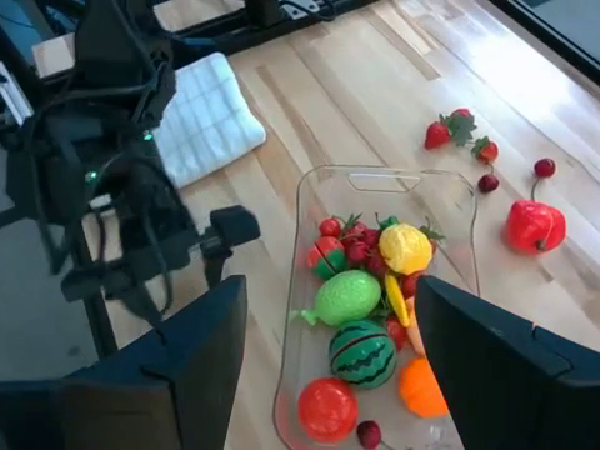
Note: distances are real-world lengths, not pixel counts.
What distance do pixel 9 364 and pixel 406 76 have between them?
4.638 ft

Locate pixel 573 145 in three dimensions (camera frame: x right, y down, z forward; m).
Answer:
(0.363, -0.106, 0.533)

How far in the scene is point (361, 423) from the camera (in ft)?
1.215

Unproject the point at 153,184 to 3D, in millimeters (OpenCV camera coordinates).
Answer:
(-128, -36, 357)

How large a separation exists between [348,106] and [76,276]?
1.340ft

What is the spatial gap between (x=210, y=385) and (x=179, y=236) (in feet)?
0.879

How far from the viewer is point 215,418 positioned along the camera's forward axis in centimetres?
7.9

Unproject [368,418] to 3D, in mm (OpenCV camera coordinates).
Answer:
(65, 184, 387)

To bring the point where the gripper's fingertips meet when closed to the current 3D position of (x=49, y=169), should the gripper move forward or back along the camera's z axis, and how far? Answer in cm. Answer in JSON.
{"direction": "forward", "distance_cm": 17.8}

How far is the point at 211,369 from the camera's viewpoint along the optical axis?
7.4 centimetres

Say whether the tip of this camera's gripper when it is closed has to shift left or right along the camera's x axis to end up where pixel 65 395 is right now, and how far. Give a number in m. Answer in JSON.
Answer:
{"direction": "left", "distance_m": 0.032}

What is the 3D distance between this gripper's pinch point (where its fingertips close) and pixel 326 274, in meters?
0.318

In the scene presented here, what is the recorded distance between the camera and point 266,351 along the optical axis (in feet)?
1.380

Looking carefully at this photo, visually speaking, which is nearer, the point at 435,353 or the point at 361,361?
the point at 435,353

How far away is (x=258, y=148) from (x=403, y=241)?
0.819 ft

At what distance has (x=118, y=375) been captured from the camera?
0.058m

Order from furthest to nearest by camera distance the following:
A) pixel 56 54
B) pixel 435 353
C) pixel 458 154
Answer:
pixel 56 54 → pixel 458 154 → pixel 435 353

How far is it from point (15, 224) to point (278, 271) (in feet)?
4.879

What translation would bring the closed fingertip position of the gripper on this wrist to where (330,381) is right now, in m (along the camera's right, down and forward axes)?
(0.016, 0.122, 0.255)

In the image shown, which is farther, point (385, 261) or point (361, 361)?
point (385, 261)

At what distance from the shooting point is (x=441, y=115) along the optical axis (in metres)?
0.559

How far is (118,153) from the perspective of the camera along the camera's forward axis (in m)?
0.325

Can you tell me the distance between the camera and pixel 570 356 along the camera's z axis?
0.064 metres

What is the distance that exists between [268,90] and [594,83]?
0.479 m

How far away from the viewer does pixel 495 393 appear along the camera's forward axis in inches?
2.84

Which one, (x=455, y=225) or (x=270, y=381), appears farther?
(x=455, y=225)

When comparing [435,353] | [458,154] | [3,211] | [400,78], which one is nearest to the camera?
[435,353]
